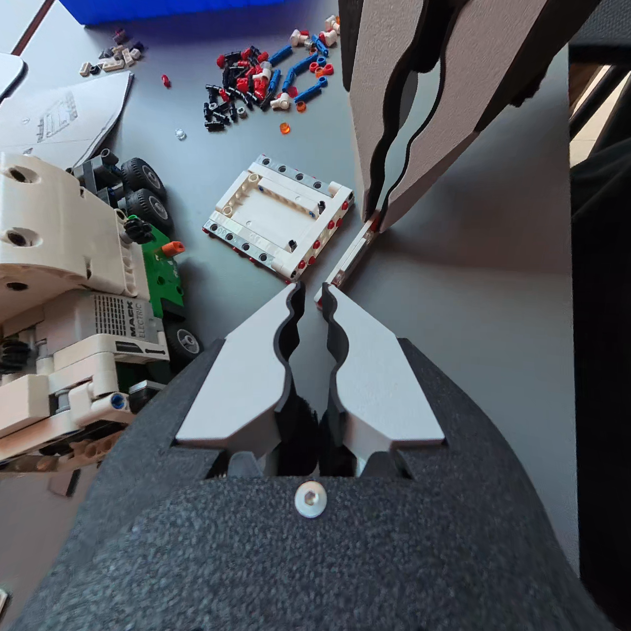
What's the depth to the surface at (57, 249)?
roughly 103 millimeters
What's the depth to the surface at (421, 492)?
roughly 51 millimeters
What's the depth to the surface at (403, 110)?
roughly 150 millimeters
What's the depth to the surface at (315, 282)?
roughly 174 millimeters
